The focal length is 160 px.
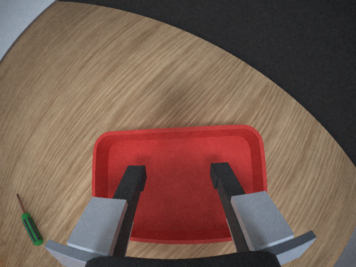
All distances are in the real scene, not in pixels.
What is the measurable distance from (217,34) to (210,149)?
0.509ft

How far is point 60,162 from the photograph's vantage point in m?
0.174

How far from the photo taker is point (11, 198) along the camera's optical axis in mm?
165

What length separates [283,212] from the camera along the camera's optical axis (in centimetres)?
13.5

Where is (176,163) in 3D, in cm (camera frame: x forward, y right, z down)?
(15.9, -0.1, 3.0)

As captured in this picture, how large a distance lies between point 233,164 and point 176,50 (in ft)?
0.549

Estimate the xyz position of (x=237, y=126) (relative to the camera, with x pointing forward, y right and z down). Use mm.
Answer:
(137, 54, -7)

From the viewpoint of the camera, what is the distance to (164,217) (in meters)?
0.145

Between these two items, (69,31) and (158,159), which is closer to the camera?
(158,159)

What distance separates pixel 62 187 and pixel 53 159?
0.146 feet

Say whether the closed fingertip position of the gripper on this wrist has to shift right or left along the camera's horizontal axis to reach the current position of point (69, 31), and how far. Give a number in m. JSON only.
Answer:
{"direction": "left", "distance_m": 0.265}

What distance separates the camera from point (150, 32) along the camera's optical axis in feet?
0.721

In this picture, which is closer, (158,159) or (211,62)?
(158,159)

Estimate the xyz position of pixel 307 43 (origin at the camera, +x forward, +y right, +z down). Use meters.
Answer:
(0.100, 0.128, -0.089)

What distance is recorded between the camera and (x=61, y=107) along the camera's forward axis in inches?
7.79

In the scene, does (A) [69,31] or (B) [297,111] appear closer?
(B) [297,111]

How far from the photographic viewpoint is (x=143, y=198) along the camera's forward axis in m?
0.152

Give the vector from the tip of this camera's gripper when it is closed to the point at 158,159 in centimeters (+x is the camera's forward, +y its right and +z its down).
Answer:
(3.4, -2.1, -0.4)

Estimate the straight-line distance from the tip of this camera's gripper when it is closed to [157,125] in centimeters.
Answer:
6.6

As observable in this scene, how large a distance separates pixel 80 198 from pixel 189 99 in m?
0.182

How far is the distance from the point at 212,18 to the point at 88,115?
209mm

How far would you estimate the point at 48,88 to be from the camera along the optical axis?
215 millimetres

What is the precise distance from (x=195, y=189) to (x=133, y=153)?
76mm

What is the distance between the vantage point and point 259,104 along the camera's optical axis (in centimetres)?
17.1
